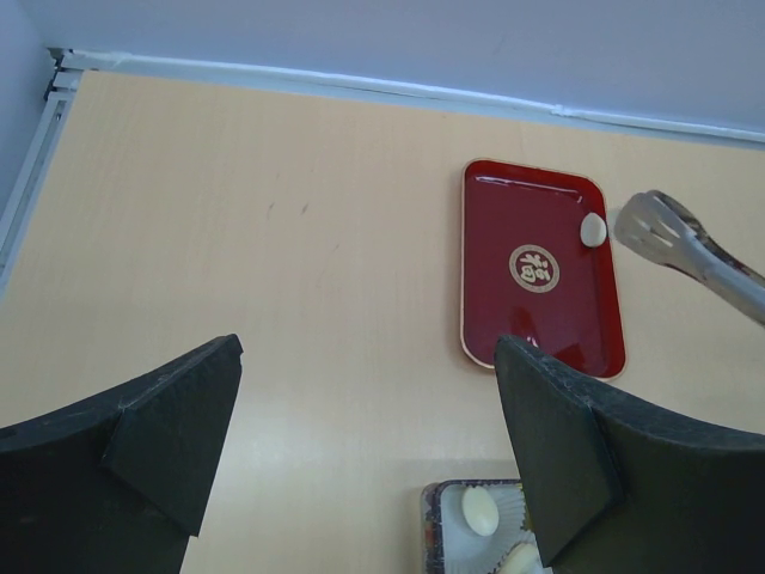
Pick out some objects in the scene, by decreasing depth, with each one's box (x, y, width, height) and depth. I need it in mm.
white oval object: [580, 213, 27, 35]; 506 mm
red tray: [461, 160, 165, 218]; 487 mm
white oval object: [461, 487, 39, 50]; 362 mm

